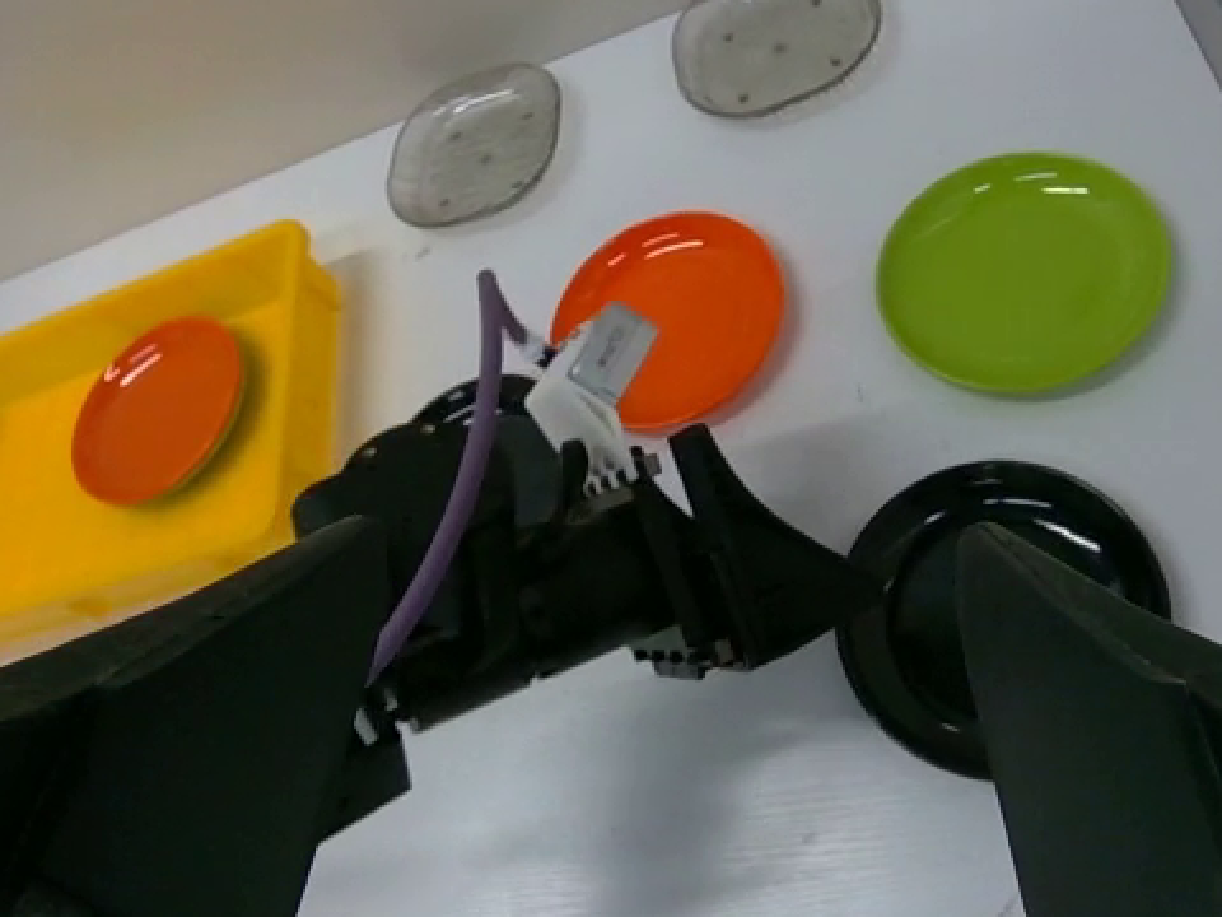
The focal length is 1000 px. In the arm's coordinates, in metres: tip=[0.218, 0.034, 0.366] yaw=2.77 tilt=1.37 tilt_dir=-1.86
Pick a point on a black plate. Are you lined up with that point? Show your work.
Black plate: at (905, 663)
Spot straight below the gripper: (990, 802)
Gap right in the image ≈ -0.032 m
Gap up in the image ≈ 0.063 m
Image right, in the arm's axes = (cos(yaw), sin(yaw)) = (cos(2.77), sin(2.77)) = (-0.932, 0.363)
Image up, in the arm's axes = (-sin(yaw), cos(yaw)) = (-0.363, -0.932)
Move = gap right · image right + gap up · image up = -0.032 · (-0.932, 0.363) + 0.063 · (-0.363, -0.932) = (0.007, -0.070) m
Target = tip + move = (0.218, 0.034) + (0.007, -0.070) = (0.225, -0.036) m
Length of the move = √(0.007² + (-0.070)²) = 0.070 m
Lined up (within 0.02 m)? 0.070 ≥ 0.02, so no
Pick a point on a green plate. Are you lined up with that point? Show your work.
Green plate: at (1024, 271)
Spot straight below the gripper: (990, 802)
Gap right in the image ≈ 0.051 m
Gap up in the image ≈ 0.269 m
Image right, in the arm's axes = (cos(yaw), sin(yaw)) = (cos(2.77), sin(2.77)) = (-0.932, 0.363)
Image up, in the arm's axes = (-sin(yaw), cos(yaw)) = (-0.363, -0.932)
Move = gap right · image right + gap up · image up = 0.051 · (-0.932, 0.363) + 0.269 · (-0.363, -0.932) = (-0.145, -0.232) m
Target = tip + move = (0.218, 0.034) + (-0.145, -0.232) = (0.073, -0.198) m
Length of the move = √((-0.145)² + (-0.232)²) = 0.274 m
Lined up (within 0.02 m)? 0.274 ≥ 0.02, so no
